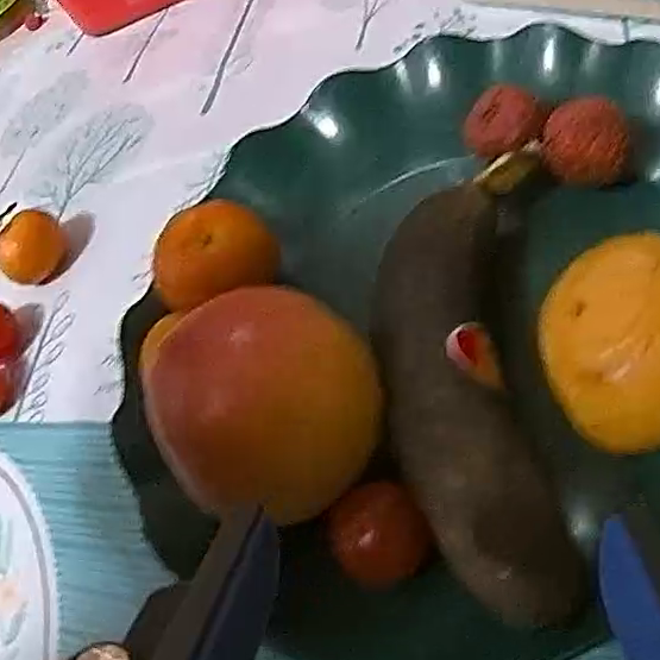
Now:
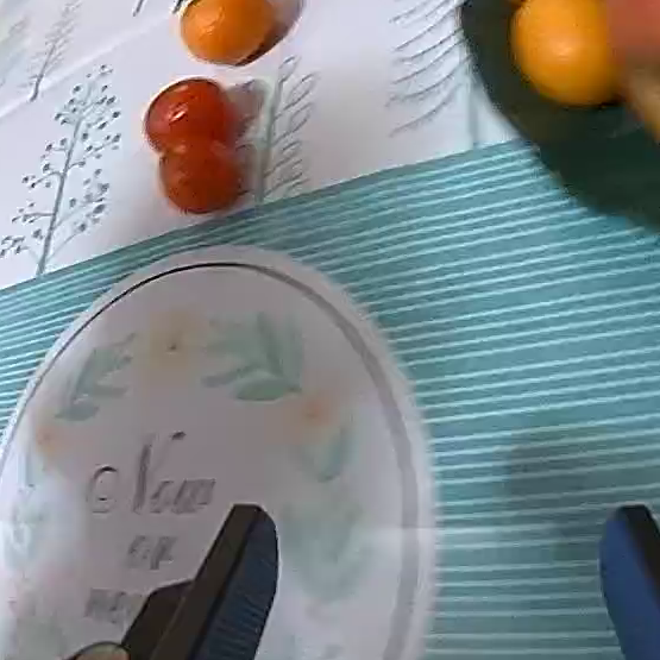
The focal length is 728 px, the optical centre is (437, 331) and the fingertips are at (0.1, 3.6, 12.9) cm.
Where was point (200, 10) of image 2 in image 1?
[6, 238]
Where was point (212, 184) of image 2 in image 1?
out of view
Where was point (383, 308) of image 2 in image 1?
[57, 532]
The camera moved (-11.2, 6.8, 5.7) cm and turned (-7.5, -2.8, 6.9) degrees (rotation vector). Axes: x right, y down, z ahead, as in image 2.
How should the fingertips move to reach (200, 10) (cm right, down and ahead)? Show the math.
Same point in image 1: (6, 238)
Lens distortion: too large to triangulate
Estimated depth: about 26.1 cm
Right of the camera: about -9.5 cm
Down from the camera: about -12.9 cm
From the fingertips = (right, down, depth) - fingertips = (-9.5, -12.9, 26.1) - (0.1, 3.6, 12.9) = (-9.6, -16.5, 13.2) cm
Between the fingers? no
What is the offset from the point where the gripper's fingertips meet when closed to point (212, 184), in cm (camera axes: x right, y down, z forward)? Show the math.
Same point in image 1: out of view, so can't triangulate
Estimated depth: about 23.9 cm
Right of the camera: about -7.8 cm
Down from the camera: about -5.1 cm
From the fingertips = (right, down, depth) - fingertips = (-7.8, -5.1, 23.9) - (0.1, 3.6, 12.9) = (-7.9, -8.7, 11.0) cm
Between the fingers? no
